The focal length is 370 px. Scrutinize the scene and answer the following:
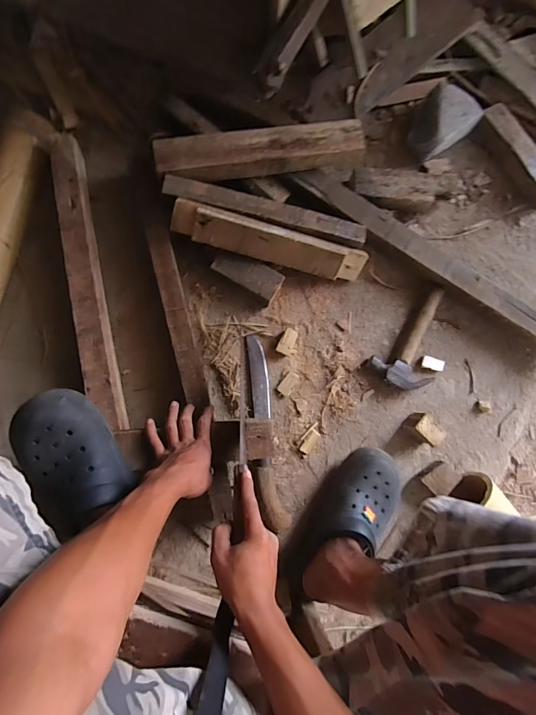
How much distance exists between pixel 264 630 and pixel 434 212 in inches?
31.81

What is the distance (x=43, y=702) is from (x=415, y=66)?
1071 mm

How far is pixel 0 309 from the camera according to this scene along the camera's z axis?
2.161ft

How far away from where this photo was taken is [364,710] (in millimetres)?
353

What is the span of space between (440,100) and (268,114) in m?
0.347

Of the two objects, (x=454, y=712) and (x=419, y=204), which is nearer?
(x=454, y=712)

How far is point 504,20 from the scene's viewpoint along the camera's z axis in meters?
0.826

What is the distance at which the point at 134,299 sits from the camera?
0.716 meters

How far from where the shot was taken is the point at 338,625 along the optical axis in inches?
26.19

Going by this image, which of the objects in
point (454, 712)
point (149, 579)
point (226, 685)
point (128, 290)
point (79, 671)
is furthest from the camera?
point (128, 290)

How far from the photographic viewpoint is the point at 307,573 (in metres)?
0.605

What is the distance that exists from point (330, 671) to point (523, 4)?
1.271 metres

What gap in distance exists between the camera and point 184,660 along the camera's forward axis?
0.433 metres

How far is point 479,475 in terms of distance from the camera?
66.8 cm

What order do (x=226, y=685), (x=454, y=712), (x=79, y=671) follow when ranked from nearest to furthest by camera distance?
(x=79, y=671)
(x=454, y=712)
(x=226, y=685)

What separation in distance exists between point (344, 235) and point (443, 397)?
1.242ft

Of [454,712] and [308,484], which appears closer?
[454,712]

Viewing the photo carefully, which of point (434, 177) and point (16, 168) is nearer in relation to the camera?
point (16, 168)

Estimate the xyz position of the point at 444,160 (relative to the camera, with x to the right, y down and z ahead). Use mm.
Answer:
(382, -425, 803)

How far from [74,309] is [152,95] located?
1.452ft

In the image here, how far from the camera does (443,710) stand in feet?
1.039

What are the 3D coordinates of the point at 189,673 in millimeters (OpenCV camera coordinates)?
(-79, 317, 372)

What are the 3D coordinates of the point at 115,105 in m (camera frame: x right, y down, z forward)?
(-0.289, -0.478, 0.704)
